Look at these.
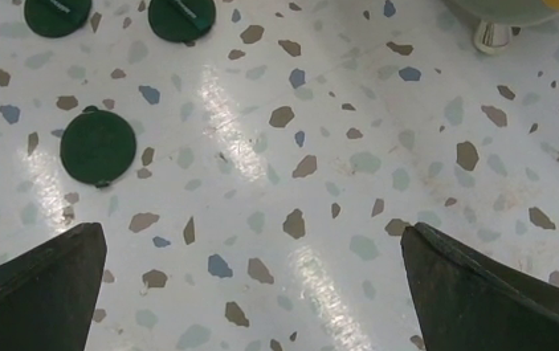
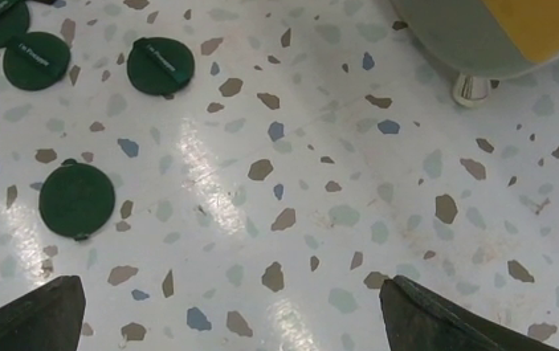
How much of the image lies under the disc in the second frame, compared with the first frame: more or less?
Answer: less
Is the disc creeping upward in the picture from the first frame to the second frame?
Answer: no
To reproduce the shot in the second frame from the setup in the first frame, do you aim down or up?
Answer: up
